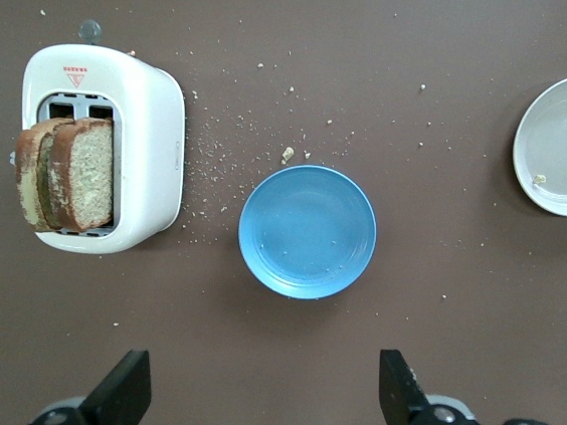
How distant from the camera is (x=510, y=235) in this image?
1.898ft

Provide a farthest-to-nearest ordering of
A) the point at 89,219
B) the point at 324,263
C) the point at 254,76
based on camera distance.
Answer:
the point at 324,263 > the point at 254,76 > the point at 89,219

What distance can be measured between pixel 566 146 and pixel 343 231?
1.097 ft

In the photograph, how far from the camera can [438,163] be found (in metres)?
0.562

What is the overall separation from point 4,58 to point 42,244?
0.885 ft

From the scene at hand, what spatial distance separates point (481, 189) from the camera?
1.862 feet

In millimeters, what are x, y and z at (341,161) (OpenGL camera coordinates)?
(84, 74, -565)

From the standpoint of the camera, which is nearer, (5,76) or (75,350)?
(5,76)

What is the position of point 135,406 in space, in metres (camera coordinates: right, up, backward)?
(-0.052, -0.068, -0.137)

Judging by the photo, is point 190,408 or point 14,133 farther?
point 190,408

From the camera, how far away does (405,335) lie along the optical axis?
2.004ft

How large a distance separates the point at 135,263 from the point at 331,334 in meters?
0.323

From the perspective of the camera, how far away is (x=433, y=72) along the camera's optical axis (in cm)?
54.0

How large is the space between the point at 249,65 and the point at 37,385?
1.998 ft

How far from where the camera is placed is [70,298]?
0.610 meters

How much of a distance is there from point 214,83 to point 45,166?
26.5cm

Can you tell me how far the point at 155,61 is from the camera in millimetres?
545

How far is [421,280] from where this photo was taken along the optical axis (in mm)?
594

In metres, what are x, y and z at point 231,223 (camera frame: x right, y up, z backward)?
(-0.077, -0.016, -0.585)

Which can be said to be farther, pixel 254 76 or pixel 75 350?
pixel 75 350

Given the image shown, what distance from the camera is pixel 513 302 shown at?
0.598 metres

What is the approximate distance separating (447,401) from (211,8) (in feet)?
2.278

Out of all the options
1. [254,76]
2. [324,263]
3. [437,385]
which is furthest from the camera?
[437,385]
